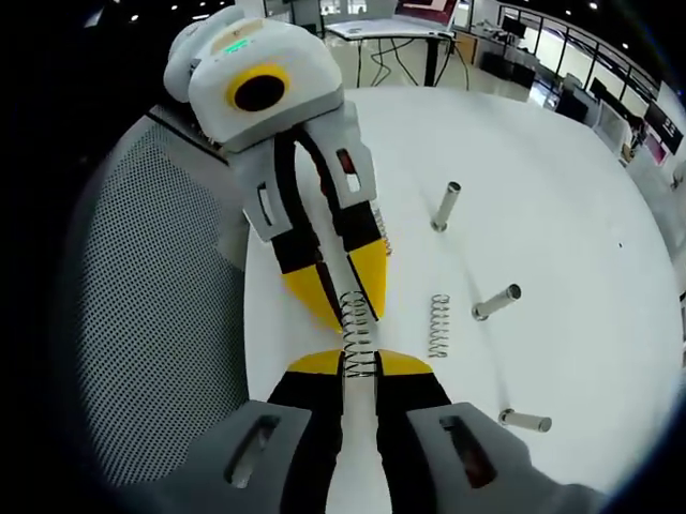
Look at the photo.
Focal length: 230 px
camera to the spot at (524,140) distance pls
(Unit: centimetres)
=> It's about 31.2 cm away.
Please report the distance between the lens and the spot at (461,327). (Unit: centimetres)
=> Depth: 17.0 cm.
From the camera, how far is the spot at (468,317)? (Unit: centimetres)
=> That's 17.4 cm.
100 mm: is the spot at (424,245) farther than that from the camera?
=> yep
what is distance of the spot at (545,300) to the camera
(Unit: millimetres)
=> It's about 171 mm away.
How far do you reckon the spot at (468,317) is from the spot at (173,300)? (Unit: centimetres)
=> About 25.7 cm, straight-line.
